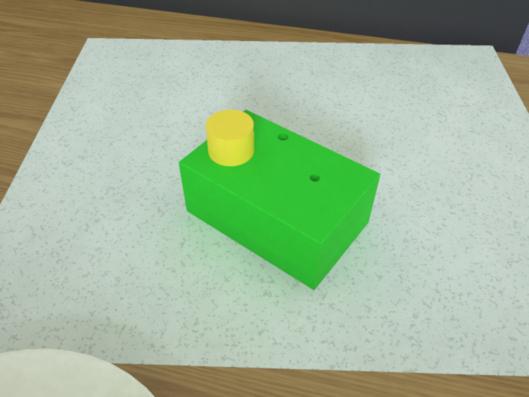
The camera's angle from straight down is 43°.
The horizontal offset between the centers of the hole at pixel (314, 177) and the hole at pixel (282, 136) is 5 centimetres.
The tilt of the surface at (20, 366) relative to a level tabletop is 44°.
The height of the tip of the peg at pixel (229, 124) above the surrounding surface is 3 centimetres.
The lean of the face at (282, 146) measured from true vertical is 90°.
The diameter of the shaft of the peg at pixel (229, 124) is 4 centimetres.
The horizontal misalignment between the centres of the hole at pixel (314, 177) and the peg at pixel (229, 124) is 7 centimetres.
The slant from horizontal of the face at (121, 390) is 41°.
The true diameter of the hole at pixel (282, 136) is 1 centimetre.
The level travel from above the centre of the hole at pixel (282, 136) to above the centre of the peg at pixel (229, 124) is 5 centimetres.
